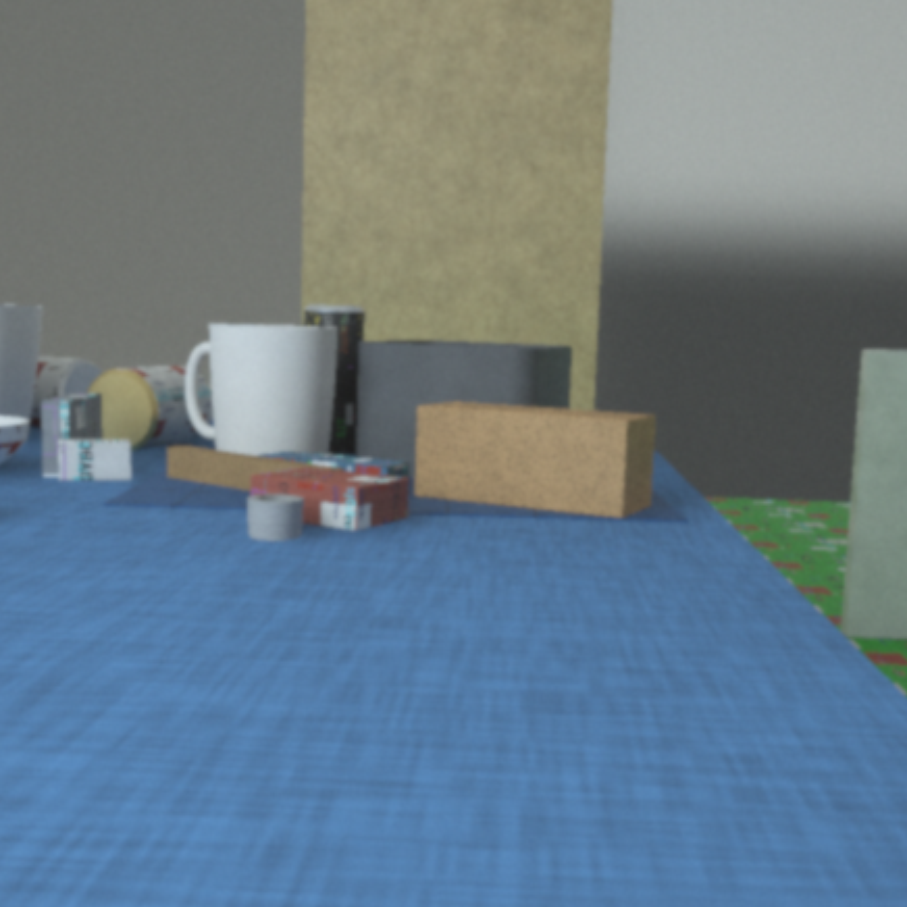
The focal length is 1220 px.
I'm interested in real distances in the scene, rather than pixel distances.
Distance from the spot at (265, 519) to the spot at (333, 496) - 2.1 inches
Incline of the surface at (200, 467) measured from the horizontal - 90 degrees
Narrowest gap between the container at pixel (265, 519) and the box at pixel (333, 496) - 0.8 inches
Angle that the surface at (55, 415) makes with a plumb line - 0 degrees
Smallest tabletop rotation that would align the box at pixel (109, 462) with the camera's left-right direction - 19 degrees
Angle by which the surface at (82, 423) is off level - 90 degrees
